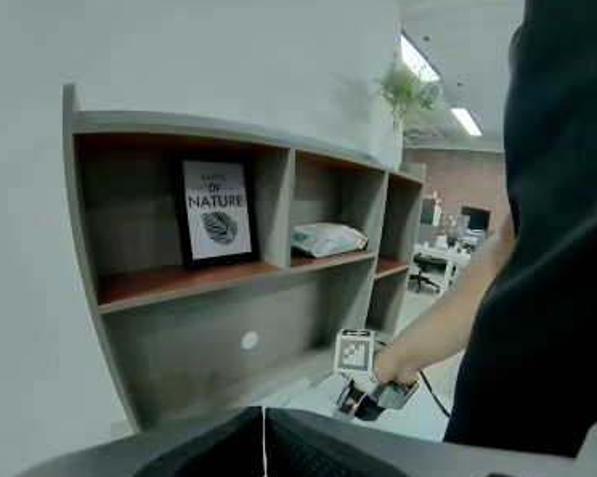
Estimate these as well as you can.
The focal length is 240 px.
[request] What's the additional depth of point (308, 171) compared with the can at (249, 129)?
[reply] I don't see the can anywhere in the frame.
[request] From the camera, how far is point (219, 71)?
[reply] 417 millimetres
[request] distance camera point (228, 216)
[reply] 448 millimetres
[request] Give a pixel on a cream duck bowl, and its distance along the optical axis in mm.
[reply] I can't see the cream duck bowl here.
